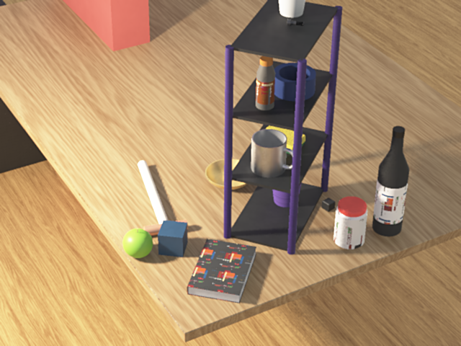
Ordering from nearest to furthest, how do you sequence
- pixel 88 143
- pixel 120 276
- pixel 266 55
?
pixel 266 55 < pixel 88 143 < pixel 120 276

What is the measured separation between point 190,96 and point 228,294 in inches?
37.24

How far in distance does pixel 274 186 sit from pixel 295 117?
21.8cm

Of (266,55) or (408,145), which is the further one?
(408,145)

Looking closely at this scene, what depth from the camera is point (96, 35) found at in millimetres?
3525

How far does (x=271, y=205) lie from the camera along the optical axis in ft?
8.956

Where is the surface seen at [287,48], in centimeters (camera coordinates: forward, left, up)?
(231.7, -12.7, 27.9)

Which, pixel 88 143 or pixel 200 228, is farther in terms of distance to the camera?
pixel 88 143

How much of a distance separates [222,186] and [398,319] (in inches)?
41.55

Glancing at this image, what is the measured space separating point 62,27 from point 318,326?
1348 mm

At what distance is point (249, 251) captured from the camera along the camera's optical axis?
2.546m

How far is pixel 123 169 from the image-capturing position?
2872 mm

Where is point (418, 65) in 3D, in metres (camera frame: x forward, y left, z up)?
(4.957, -0.900, 0.516)

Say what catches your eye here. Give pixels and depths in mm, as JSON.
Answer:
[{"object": "bottle", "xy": [265, 84], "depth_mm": 2402}]

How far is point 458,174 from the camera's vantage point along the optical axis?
2873 mm

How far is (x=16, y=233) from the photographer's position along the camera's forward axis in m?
3.859

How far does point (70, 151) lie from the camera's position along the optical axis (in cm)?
294.5

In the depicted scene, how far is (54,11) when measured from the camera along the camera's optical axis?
367.5 centimetres
